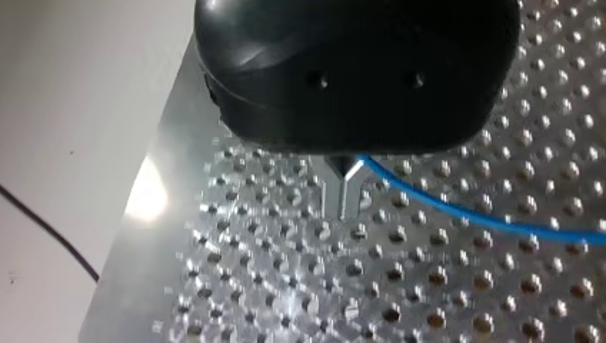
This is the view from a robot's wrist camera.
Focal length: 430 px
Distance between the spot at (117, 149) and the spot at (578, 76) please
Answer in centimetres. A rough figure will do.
129 cm

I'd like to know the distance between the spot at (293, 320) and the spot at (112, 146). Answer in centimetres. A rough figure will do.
127 cm

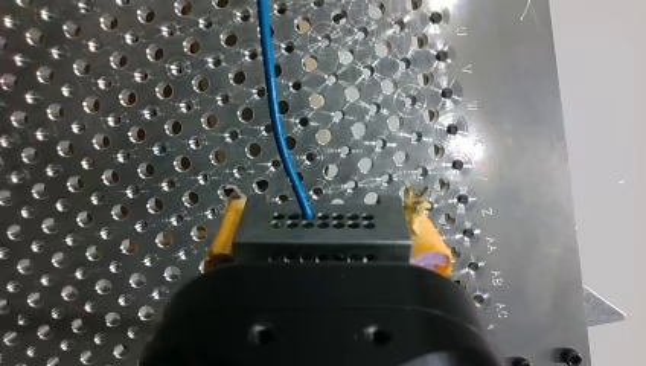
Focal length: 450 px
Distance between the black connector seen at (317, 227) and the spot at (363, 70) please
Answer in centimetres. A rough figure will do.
16 cm

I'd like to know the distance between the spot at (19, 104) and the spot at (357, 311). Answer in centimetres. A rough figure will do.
25 cm

